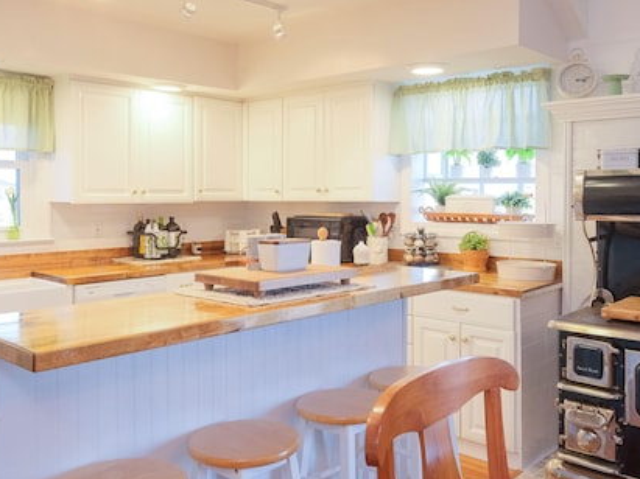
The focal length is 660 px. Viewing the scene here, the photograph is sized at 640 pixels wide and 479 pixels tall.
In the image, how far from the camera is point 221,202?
5093mm

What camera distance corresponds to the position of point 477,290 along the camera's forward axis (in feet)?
10.8

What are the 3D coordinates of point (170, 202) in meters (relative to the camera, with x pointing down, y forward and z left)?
(-0.25, 4.58, 1.02)

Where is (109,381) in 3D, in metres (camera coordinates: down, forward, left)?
(0.37, 1.78, 0.55)

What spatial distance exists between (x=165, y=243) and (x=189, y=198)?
339 mm

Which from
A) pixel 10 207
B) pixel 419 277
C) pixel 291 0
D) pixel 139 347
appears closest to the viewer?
pixel 139 347

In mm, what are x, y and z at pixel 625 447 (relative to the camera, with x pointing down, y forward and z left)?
(818, 2563, -1203)

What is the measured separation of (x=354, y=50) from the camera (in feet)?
12.0

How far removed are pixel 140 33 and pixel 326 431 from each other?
9.05 feet

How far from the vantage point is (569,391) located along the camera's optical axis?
2.71 metres

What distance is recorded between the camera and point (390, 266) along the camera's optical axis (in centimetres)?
271

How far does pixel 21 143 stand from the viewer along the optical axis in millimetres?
3984

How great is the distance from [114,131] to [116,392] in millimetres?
2652

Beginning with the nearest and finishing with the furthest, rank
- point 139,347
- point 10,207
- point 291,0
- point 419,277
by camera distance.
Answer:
1. point 139,347
2. point 419,277
3. point 291,0
4. point 10,207

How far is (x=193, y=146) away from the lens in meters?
4.50

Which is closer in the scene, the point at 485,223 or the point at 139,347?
the point at 139,347

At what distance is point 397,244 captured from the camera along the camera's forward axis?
170 inches

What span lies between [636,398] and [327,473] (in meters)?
1.27

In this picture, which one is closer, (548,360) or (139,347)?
(139,347)

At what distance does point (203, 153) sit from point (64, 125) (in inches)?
36.2

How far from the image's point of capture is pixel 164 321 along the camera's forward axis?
1.61 metres

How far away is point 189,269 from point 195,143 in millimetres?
925

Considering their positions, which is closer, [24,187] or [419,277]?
[419,277]
